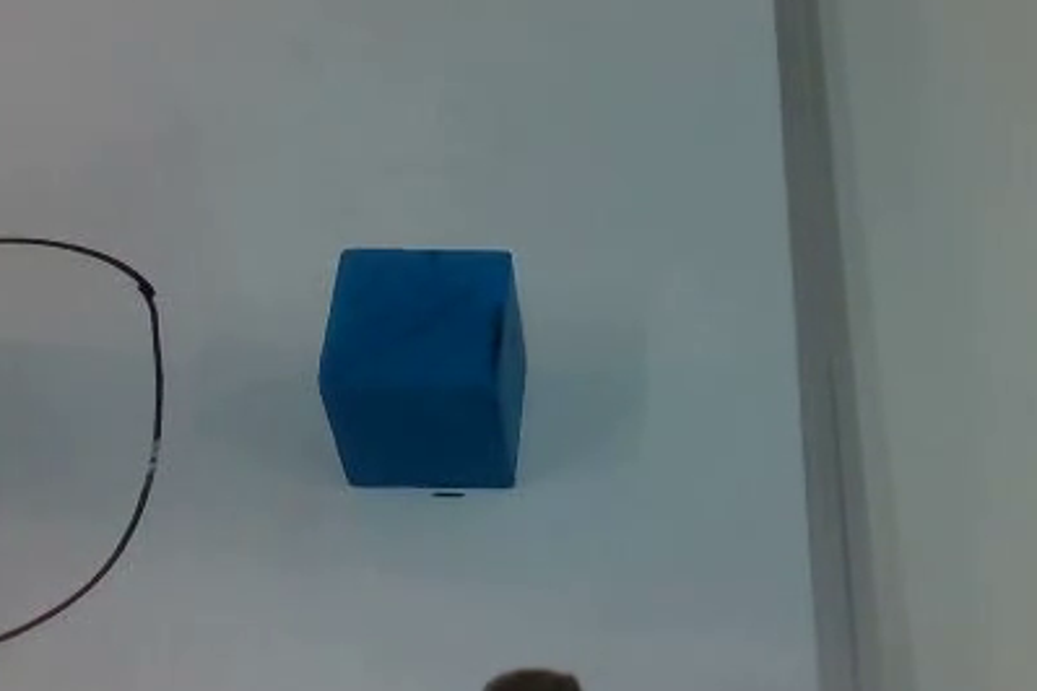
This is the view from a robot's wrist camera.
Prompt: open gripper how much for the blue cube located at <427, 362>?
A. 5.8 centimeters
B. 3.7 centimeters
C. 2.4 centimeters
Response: A

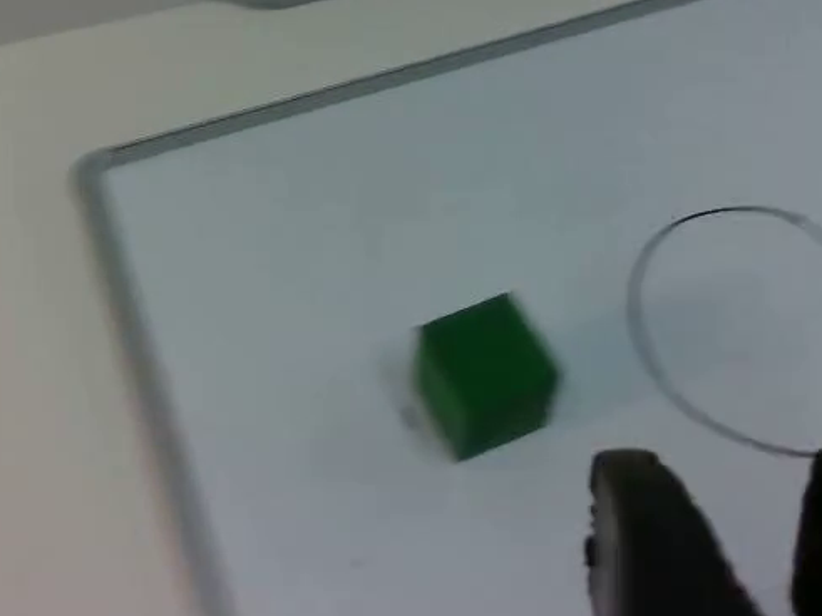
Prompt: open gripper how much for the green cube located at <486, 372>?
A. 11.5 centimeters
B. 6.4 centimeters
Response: B

